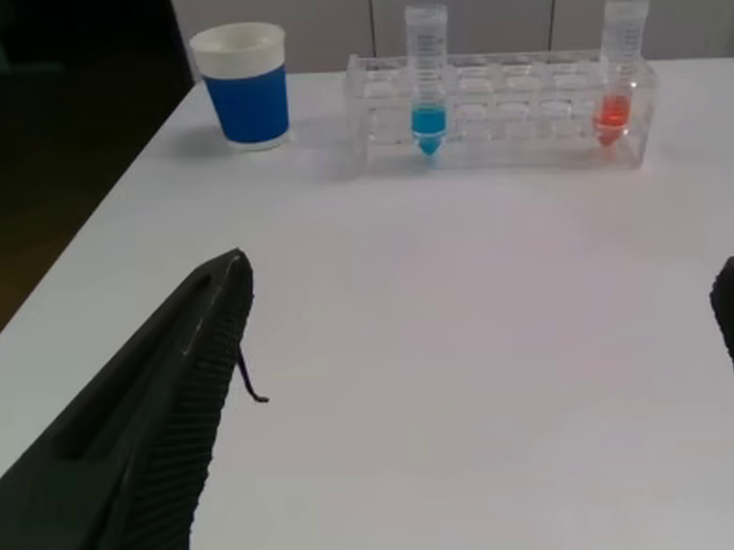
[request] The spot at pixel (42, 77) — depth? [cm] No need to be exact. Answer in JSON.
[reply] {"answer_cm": 291}
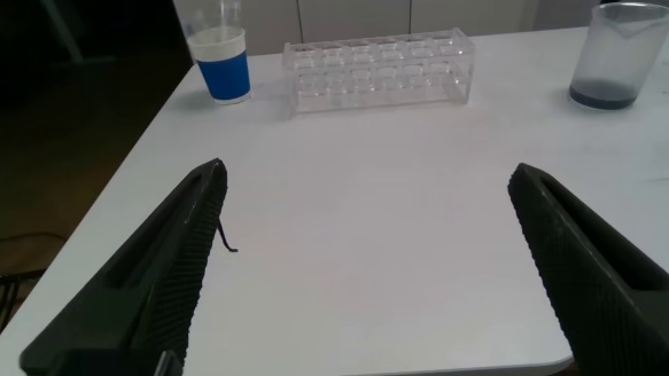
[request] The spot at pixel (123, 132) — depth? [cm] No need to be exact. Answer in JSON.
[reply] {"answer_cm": 201}
